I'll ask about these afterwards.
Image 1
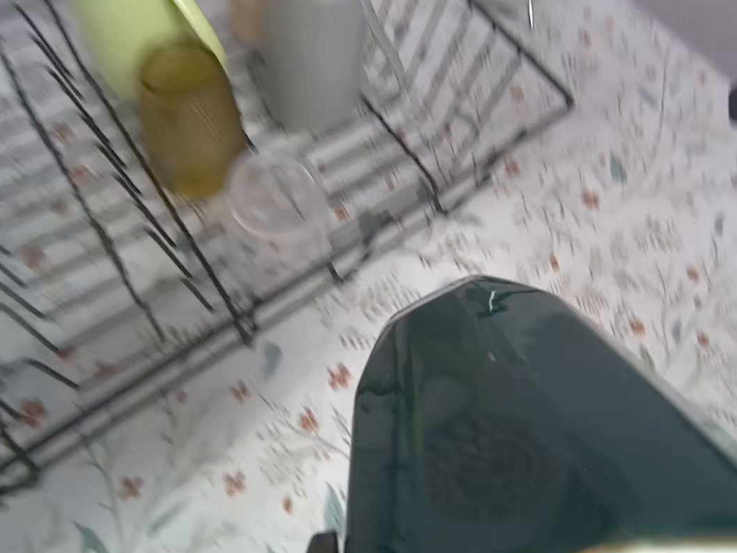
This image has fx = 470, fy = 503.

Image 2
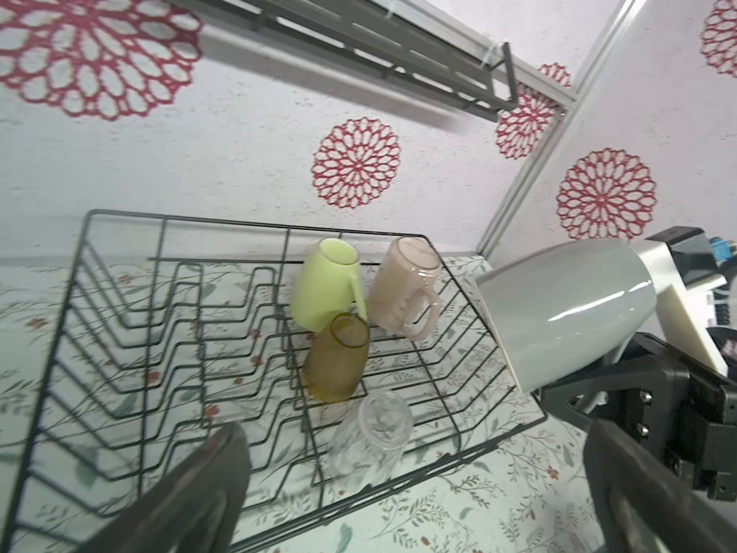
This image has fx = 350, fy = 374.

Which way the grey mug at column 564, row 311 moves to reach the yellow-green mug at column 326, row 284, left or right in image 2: left.
